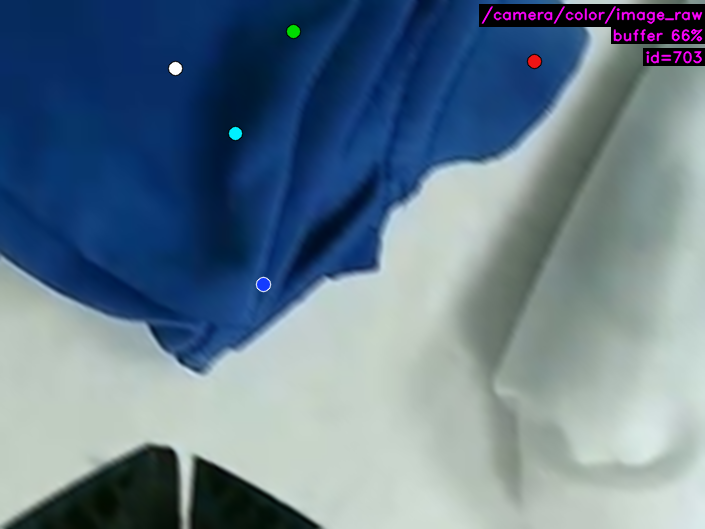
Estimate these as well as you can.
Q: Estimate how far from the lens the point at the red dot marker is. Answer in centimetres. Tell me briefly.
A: Close to 19.0 cm.
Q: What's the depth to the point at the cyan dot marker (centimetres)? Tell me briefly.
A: The depth is 17.8 cm.
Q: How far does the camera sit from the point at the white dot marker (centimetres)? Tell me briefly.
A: Its depth is about 17.7 cm.
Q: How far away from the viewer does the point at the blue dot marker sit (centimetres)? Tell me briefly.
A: Roughly 18.3 cm.
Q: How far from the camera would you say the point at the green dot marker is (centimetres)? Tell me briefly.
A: Estimated at 17.7 cm.
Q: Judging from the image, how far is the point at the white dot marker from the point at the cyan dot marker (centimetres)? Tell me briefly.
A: My estimate is 1.5 cm.
